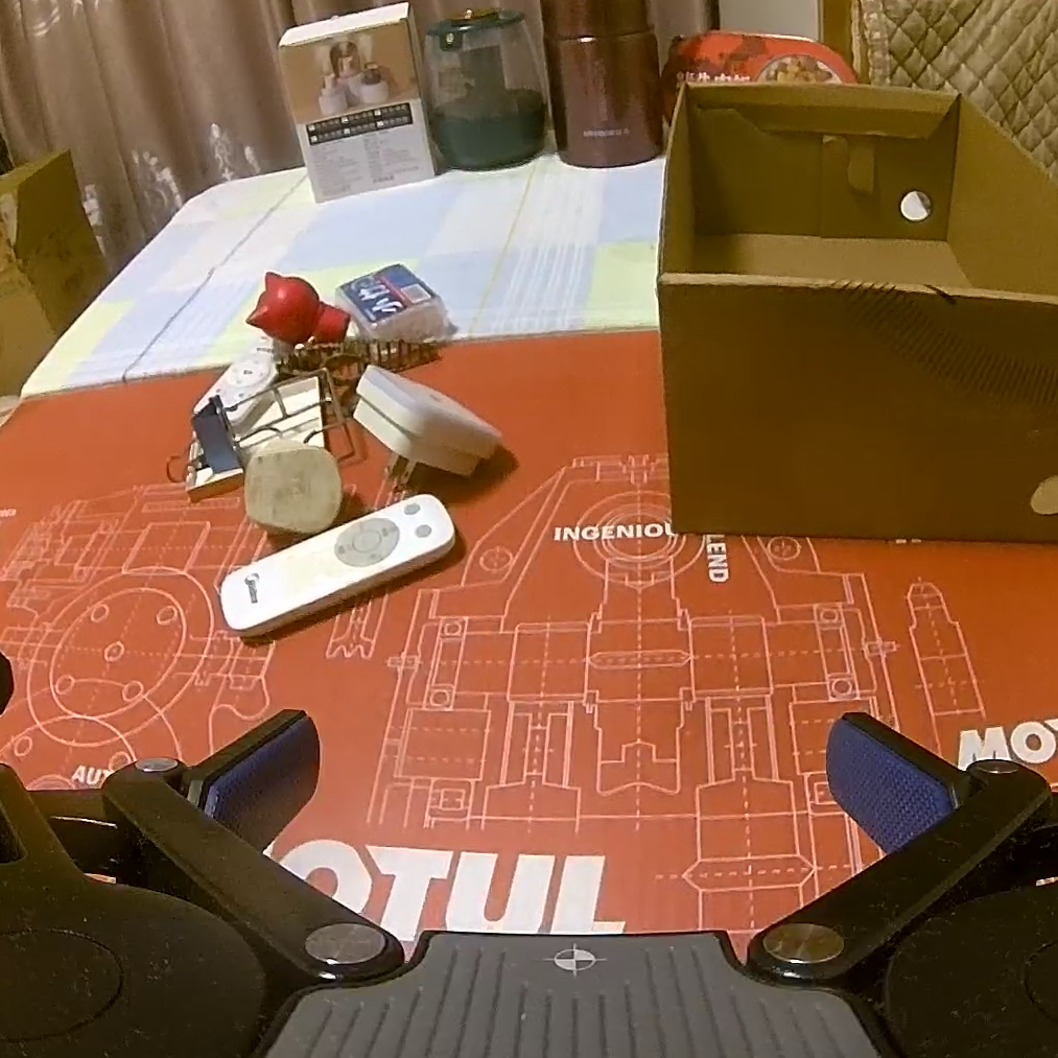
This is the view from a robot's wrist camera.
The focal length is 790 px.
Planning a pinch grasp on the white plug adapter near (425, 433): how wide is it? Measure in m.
Roughly 0.038 m.
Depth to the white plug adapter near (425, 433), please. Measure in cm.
Roughly 37.5 cm.
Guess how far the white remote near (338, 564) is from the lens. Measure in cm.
Roughly 35.9 cm.
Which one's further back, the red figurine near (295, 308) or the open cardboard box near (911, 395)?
The red figurine.
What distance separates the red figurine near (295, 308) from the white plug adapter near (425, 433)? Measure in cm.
Roughly 19.0 cm.
